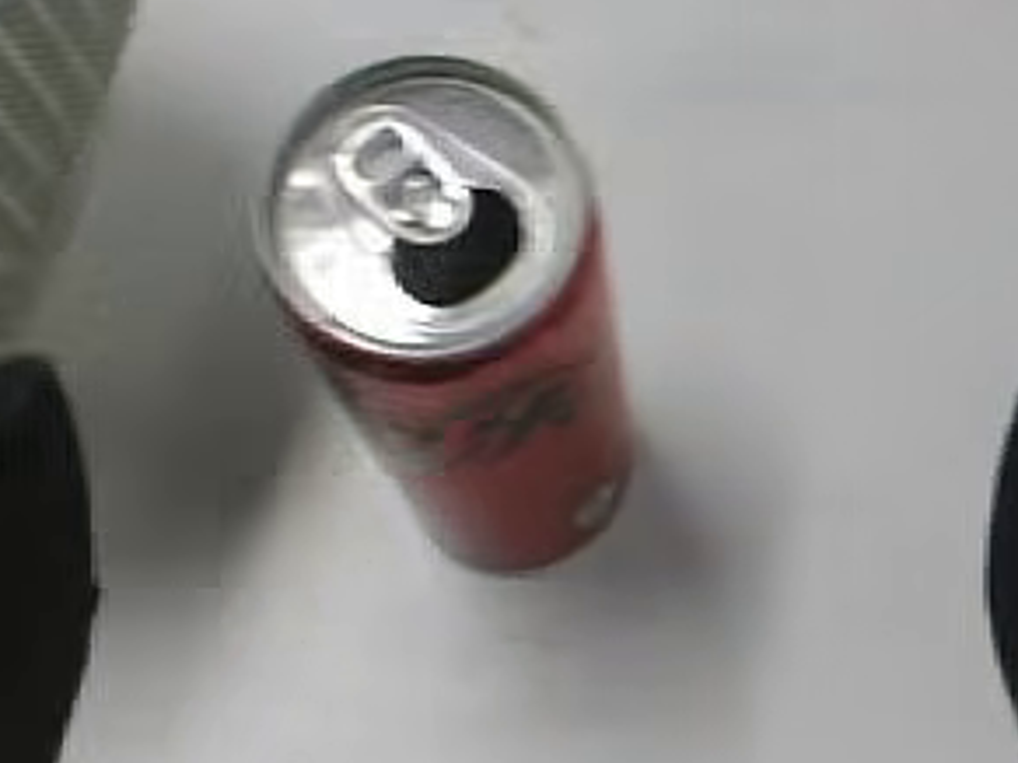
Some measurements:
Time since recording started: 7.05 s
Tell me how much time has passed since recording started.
7.05 s
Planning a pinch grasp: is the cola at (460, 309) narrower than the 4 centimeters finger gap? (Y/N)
N
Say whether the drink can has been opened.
Yes, it is open.
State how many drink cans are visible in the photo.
There is one drink can.
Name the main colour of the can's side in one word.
Red
